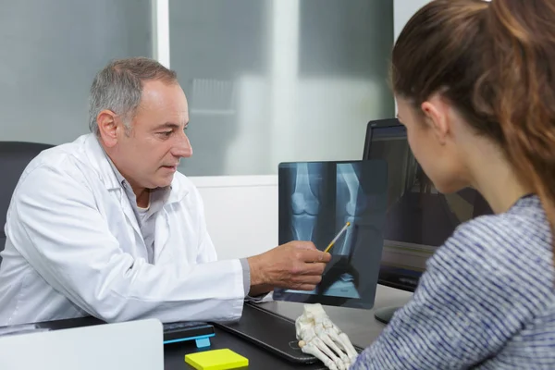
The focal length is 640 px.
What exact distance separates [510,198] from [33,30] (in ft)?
7.15

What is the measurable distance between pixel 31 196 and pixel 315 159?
1816 mm

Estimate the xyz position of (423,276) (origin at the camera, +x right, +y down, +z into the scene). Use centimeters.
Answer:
(15, 9, 64)

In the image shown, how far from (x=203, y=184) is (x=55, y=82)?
28.3 inches

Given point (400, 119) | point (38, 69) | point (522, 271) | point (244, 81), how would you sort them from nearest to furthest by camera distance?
point (522, 271) < point (400, 119) < point (38, 69) < point (244, 81)

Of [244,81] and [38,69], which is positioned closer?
[38,69]

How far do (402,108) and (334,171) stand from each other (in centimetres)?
51

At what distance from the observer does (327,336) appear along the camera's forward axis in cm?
101

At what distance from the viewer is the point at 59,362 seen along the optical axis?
2.54 ft

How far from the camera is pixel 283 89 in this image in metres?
2.96

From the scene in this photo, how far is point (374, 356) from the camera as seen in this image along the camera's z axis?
2.26ft

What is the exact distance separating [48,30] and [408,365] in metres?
2.21

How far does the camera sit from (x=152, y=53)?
2.64 m

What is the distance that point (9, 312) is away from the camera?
1479 millimetres

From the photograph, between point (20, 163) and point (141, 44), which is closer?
point (20, 163)

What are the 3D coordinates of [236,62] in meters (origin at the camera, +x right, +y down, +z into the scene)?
(-0.18, -0.55, 2.83)

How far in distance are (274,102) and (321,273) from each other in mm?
1777

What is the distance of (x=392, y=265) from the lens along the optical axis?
1.39 m

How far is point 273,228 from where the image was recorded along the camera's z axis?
9.68 feet

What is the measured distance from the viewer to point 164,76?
1582 mm

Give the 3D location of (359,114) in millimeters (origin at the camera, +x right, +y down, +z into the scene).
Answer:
(410, -354, 3182)

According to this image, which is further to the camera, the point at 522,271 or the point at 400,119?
the point at 400,119

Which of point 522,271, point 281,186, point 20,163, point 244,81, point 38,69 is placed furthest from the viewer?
point 244,81
